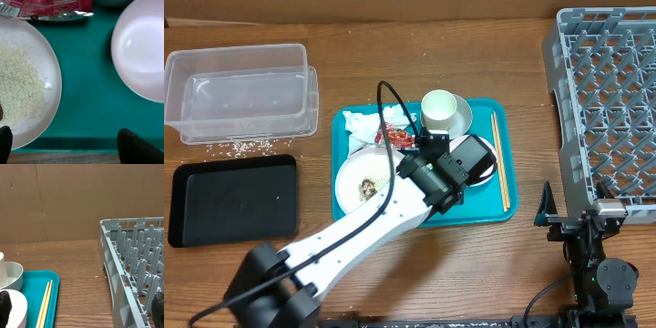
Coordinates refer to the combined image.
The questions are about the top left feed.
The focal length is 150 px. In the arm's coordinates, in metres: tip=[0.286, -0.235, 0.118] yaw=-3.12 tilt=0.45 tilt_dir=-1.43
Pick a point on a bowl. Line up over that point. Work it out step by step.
Bowl: at (163, 48)
Spot straight below the gripper: (69, 105)
Gap right in the image ≈ 0.123 m
Gap up in the image ≈ 0.080 m
Image right, in the arm's axes = (cos(yaw), sin(yaw)) = (cos(-3.12), sin(-3.12)) = (-1.000, -0.022)
Image up, in the arm's axes = (-sin(yaw), cos(yaw)) = (0.022, -1.000)
Move = gap right × image right + gap up × image up = 0.123 × (-1.000, -0.022) + 0.080 × (0.022, -1.000) = (-0.121, -0.083) m
New position = tip + move = (0.286, -0.235) + (-0.121, -0.083) = (0.165, -0.318) m
Length of the move = √((-0.121)² + (-0.083)²) = 0.147 m
Already lined up (within 0.02 m)? 0.147 ≥ 0.02, so no
